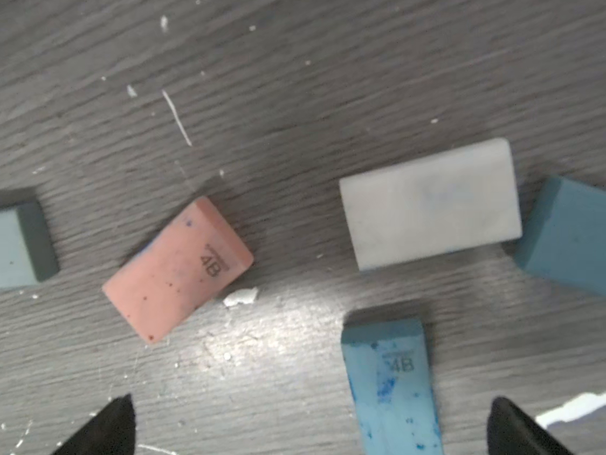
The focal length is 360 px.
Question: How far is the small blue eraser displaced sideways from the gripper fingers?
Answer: For the fingers to line up with the small blue eraser, the hand should shift 2.3 cm right.

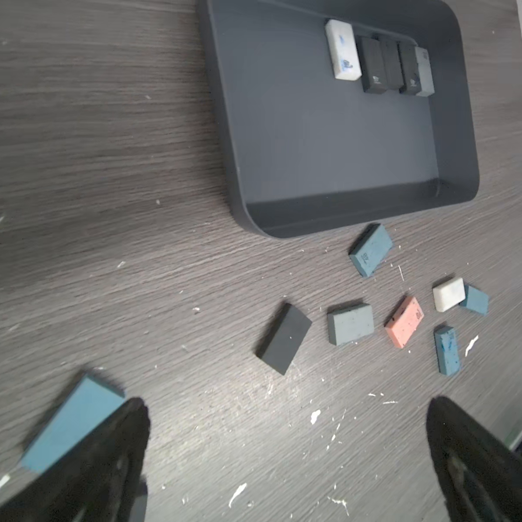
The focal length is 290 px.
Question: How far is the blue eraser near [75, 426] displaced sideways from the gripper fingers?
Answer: For the fingers to line up with the blue eraser near [75, 426], the hand should shift 11.1 cm left.

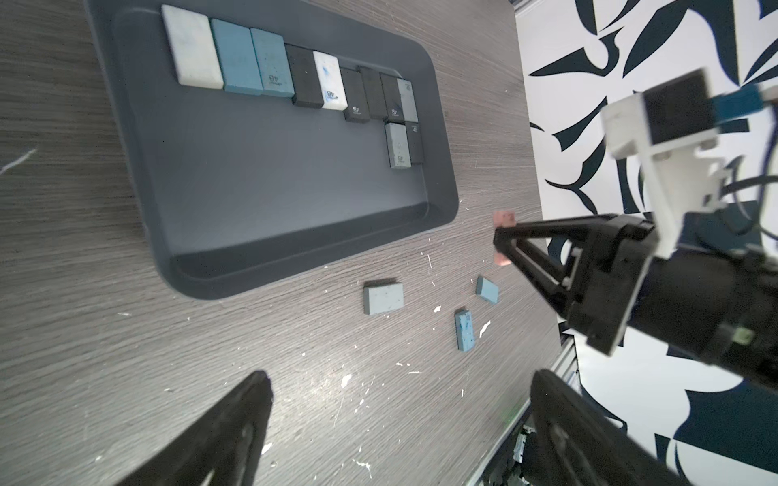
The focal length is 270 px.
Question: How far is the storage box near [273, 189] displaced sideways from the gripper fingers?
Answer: For the fingers to line up with the storage box near [273, 189], the hand should shift 9.8 cm left.

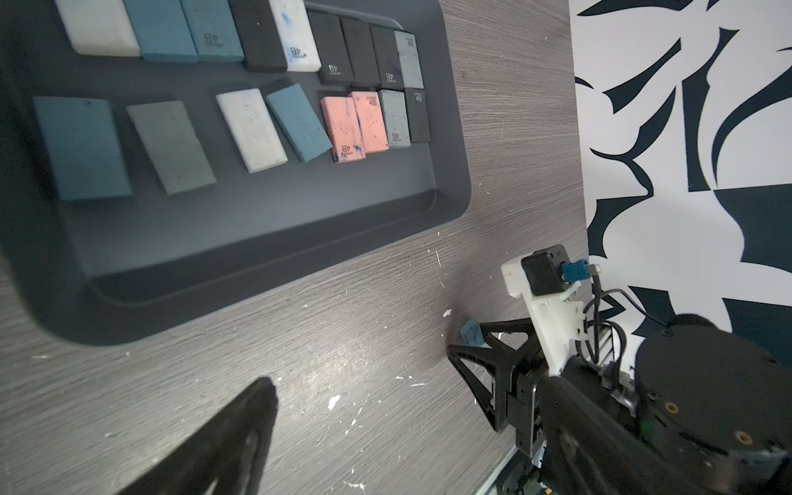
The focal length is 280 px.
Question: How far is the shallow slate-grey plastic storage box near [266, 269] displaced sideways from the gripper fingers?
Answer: For the fingers to line up with the shallow slate-grey plastic storage box near [266, 269], the hand should shift 9.3 cm left.

